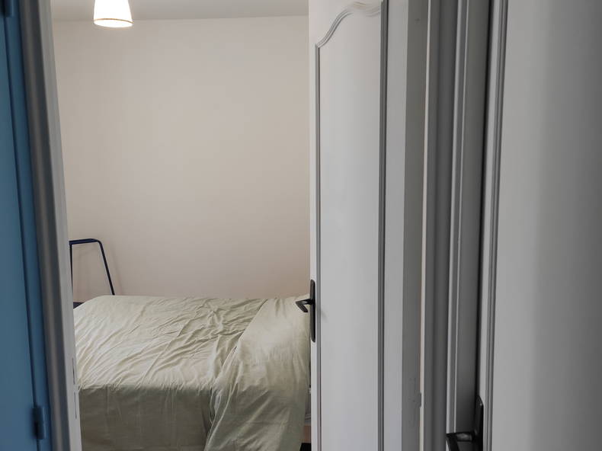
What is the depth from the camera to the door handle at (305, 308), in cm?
152.1
